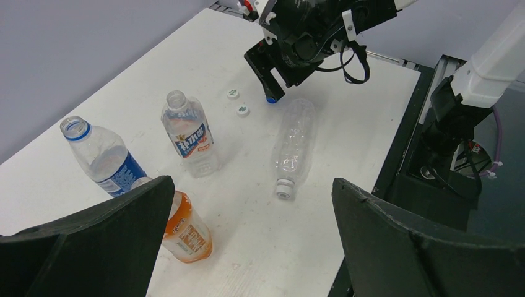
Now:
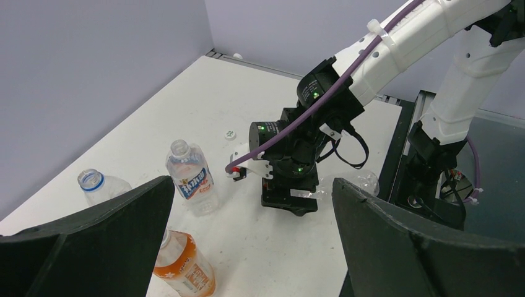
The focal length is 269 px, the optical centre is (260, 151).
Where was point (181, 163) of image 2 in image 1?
[178, 117]
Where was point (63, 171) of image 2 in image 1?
[54, 125]
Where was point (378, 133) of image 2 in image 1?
[393, 99]
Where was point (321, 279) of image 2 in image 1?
[323, 248]
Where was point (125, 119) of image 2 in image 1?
[120, 73]
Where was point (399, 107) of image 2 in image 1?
[418, 73]
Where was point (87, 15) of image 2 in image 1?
out of view
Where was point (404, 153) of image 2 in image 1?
[420, 122]
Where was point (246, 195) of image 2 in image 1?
[248, 158]
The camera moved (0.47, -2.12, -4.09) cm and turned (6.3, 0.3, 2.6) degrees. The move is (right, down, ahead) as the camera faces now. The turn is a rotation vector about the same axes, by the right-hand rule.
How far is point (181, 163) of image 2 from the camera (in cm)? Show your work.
Match in image 1: (178, 117)
Lens distortion: small
Without the rotation = (178, 117) rotated by (-6.3, -0.3, -2.6) degrees = (176, 150)
Shift in y = 150 − 163 = -13 px
Pixels from centre = 150 − 151 = -1 px
Depth = (focal length × move down − pixels from centre × move ahead) / shift = (269 × (-2.12) − (-1) × (-4.09)) / (-13) = (-570.28 − 4.09) / (-13) = -574.37 / (-13) = 44.2 cm
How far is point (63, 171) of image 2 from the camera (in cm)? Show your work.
Match in image 1: (54, 125)
Lens distortion: small
Without the rotation = (54, 125) rotated by (-6.3, -0.3, -2.6) degrees = (52, 164)
Shift in x = 52 − 63 = -11 px
Pixels from centre = 52 − 260 = -208 px
Depth = (focal length × move right − pixels from centre × move ahead) / shift = (269 × 0.47 − (-208) × (-4.09)) / (-11) = (126.43 − 850.72) / (-11) = -724.29 / (-11) = 65.8 cm
